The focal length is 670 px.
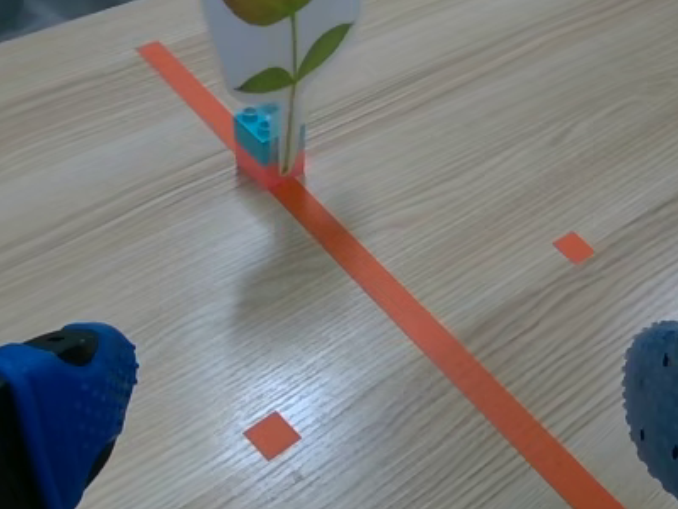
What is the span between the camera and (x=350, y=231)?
40.2 centimetres

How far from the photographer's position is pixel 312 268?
0.382 m

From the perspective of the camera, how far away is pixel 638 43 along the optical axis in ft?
1.793

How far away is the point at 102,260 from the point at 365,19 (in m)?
0.296

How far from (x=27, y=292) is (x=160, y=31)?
9.93 inches

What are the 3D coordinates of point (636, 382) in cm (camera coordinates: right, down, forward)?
(4.8, 2.1, 10.6)

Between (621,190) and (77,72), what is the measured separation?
384 millimetres

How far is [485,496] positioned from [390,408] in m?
0.062

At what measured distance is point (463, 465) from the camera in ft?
1.015

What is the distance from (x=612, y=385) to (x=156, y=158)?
0.998ft

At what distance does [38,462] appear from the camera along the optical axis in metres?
0.089

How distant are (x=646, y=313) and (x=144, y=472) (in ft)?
0.926

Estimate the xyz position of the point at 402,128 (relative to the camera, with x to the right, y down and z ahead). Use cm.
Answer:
(4.3, -8.5, 46.6)

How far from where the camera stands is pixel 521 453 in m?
0.314

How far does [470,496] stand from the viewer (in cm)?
30.0

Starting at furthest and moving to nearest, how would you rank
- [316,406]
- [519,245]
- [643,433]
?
1. [519,245]
2. [316,406]
3. [643,433]

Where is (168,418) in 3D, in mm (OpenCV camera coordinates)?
(-83, 80, 317)

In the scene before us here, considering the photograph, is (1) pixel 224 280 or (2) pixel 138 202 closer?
(1) pixel 224 280

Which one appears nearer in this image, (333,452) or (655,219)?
(333,452)

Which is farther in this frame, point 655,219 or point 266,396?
point 655,219

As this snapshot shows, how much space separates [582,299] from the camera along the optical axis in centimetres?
37.9

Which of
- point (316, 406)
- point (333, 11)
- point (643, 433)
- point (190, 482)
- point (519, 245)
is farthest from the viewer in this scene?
point (519, 245)

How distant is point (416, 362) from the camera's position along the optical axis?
34.5 cm
